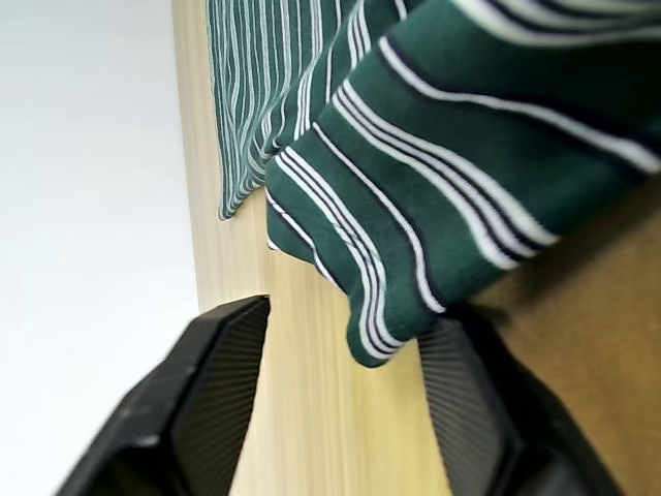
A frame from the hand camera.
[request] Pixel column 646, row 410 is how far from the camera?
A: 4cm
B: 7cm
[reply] B
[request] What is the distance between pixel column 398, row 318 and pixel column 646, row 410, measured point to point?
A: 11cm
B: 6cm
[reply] B
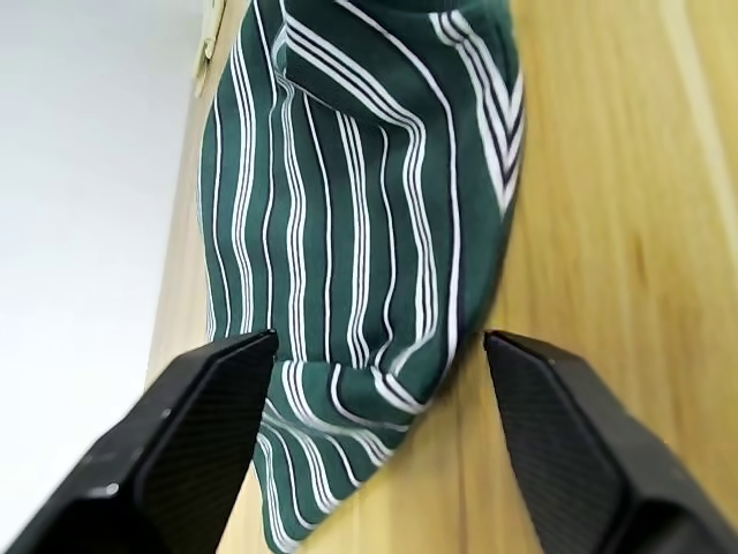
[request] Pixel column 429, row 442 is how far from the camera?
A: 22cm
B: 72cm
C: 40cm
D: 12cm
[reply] D
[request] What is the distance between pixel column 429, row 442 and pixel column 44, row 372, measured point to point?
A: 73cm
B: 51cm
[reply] A
